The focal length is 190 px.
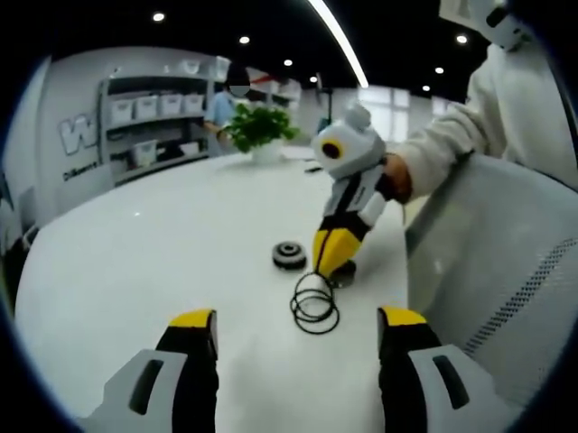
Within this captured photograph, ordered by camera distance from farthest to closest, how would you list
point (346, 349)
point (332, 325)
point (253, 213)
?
1. point (253, 213)
2. point (332, 325)
3. point (346, 349)

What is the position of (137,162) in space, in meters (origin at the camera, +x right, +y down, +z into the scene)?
(-1.849, -0.696, 1.653)

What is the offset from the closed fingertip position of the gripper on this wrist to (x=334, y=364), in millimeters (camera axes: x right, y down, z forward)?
(30, 57, 4)

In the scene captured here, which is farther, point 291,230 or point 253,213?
point 253,213

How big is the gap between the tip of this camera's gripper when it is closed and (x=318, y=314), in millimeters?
66

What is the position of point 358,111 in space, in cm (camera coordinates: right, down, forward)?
(7.4, -12.5, 18.4)

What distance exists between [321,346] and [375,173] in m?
0.18

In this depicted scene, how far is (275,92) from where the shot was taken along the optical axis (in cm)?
329.4

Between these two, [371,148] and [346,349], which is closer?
[346,349]

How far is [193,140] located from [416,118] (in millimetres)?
4710

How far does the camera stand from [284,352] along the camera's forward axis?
0.13 m

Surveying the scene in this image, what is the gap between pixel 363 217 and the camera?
176mm

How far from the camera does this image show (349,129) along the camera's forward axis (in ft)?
0.62

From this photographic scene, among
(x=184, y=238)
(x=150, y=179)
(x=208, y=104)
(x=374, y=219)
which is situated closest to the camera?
(x=374, y=219)

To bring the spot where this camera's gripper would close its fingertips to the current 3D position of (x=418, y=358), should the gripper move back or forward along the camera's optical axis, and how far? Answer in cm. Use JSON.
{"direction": "back", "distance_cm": 6.8}

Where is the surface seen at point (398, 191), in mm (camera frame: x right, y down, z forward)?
(141, -39, 227)

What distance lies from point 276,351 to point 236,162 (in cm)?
100.9

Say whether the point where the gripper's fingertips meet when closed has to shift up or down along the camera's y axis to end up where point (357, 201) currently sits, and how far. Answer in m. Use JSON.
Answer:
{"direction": "up", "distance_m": 0.079}

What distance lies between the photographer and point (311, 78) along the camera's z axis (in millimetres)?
3959

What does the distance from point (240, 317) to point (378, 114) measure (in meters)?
4.97

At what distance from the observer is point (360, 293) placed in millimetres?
193

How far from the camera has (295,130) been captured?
818mm

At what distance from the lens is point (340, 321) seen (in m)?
0.16

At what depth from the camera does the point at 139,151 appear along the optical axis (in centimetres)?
162.1

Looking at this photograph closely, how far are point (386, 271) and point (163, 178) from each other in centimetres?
94.9

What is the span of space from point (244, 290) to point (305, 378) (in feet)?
0.38

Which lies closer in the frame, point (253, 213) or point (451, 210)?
point (451, 210)
